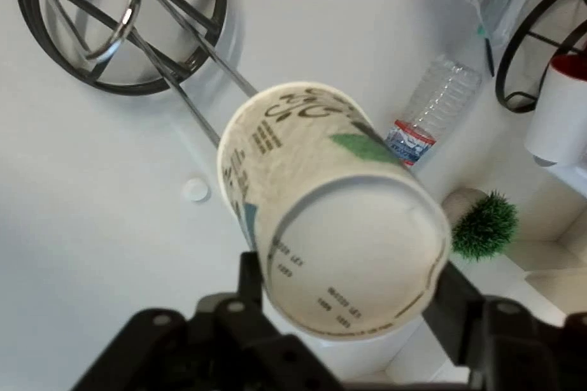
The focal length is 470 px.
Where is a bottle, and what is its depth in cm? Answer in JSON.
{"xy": [451, 81], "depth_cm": 57.2}
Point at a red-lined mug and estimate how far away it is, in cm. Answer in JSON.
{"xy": [586, 86], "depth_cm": 52.3}
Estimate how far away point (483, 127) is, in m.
0.736
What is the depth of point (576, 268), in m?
1.040
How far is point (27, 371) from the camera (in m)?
0.652
